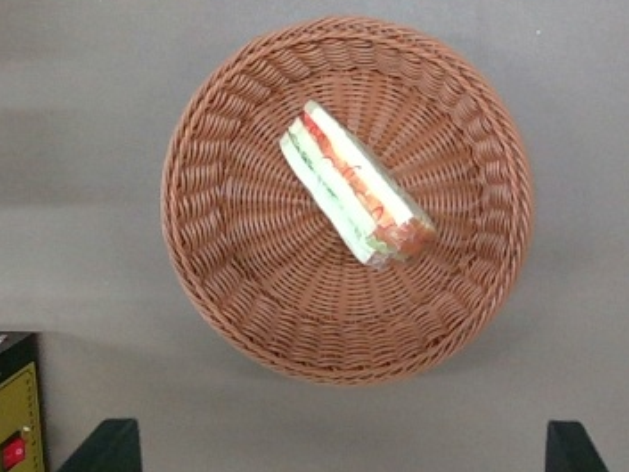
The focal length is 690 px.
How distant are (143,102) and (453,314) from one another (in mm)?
317

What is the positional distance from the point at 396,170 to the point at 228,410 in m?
0.268

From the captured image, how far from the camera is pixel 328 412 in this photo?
2.087 ft

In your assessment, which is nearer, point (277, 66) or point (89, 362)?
point (277, 66)

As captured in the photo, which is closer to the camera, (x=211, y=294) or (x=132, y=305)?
(x=211, y=294)

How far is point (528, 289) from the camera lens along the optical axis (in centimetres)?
59.2

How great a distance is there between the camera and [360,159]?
504 millimetres

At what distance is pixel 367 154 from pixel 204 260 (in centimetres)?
16.6

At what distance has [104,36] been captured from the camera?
0.599 m

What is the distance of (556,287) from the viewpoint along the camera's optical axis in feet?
1.931

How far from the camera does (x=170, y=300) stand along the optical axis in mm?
635

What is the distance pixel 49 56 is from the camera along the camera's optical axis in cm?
60.8

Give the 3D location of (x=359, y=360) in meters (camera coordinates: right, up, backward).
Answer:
(0.038, -0.104, -0.581)

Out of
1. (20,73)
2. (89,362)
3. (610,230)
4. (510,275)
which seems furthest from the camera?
(89,362)

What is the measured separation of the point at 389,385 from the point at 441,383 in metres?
0.047

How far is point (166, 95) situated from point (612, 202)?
0.392 m

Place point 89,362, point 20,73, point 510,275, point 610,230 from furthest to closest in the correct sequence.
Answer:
point 89,362, point 20,73, point 610,230, point 510,275

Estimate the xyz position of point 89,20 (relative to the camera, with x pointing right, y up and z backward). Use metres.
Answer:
(-0.186, 0.181, -0.598)

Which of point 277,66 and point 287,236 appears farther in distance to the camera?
point 287,236

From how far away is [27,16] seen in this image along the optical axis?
60.4 centimetres

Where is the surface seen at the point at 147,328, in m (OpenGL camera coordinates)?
(-0.147, -0.082, -0.642)

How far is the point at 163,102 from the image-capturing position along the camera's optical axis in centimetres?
60.2

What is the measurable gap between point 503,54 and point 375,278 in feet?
0.718
